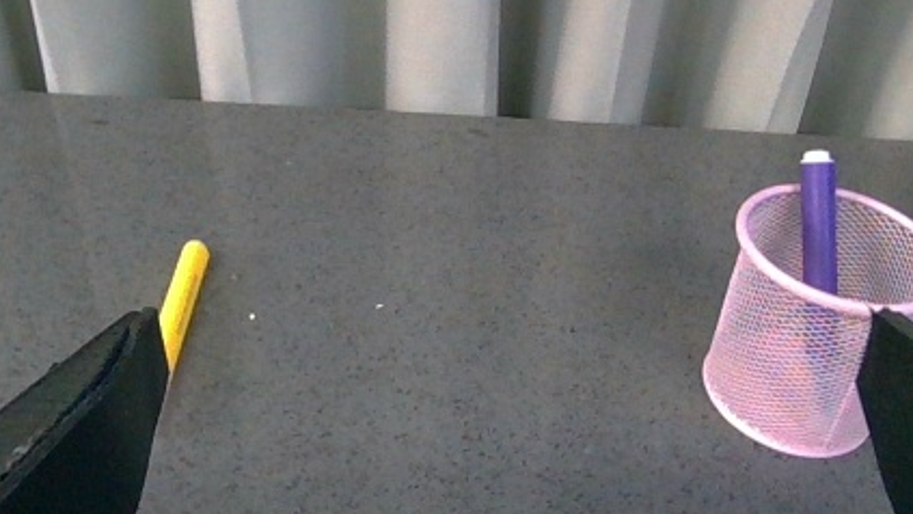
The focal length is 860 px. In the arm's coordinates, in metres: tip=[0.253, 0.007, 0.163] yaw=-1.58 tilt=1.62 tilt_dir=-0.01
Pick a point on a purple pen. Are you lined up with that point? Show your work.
Purple pen: at (816, 167)
Spot straight below the gripper: below the picture
Error right in the picture ~ 0.176 m
Error up in the picture ~ 0.271 m
Picture right, in the arm's axes = (cos(yaw), sin(yaw)) = (cos(-1.58), sin(-1.58)) = (-0.009, -1.000)
Picture up, in the arm's axes = (-sin(yaw), cos(yaw)) = (1.000, -0.009)
Move = error right * picture right + error up * picture up = 0.176 * (-0.009, -1.000) + 0.271 * (1.000, -0.009) = (0.269, -0.178) m
Target = tip + move = (0.253, 0.007) + (0.269, -0.178) = (0.522, -0.171) m
Distance to move = sqrt(0.269**2 + (-0.178)**2) = 0.323 m
Lined up (within 0.02 m)? 0.323 >= 0.02, so no
